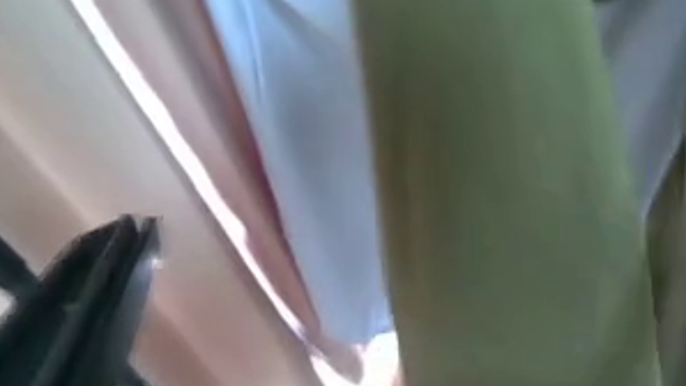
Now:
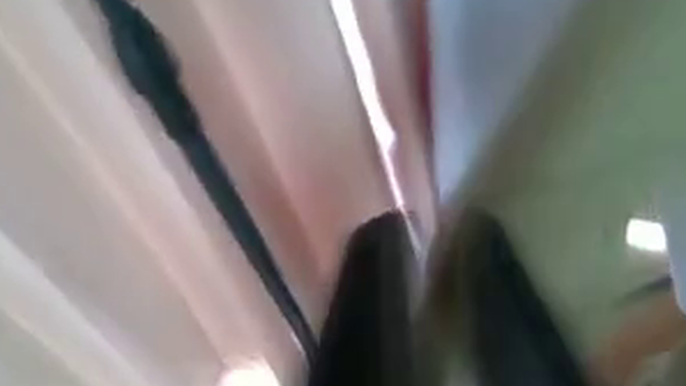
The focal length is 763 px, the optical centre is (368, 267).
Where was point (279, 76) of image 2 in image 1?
[116, 195]
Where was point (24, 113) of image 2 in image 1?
out of view
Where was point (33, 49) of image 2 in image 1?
out of view
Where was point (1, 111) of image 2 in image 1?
out of view
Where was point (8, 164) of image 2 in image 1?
out of view
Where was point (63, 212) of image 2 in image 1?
out of view
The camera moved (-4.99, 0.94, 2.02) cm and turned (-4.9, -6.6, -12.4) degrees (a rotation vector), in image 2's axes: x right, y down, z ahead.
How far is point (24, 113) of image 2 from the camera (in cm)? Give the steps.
In image 1: out of view, so can't triangulate
Estimated depth: about 71.7 cm
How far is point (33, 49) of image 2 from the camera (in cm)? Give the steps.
In image 1: out of view, so can't triangulate
Estimated depth: about 68.3 cm
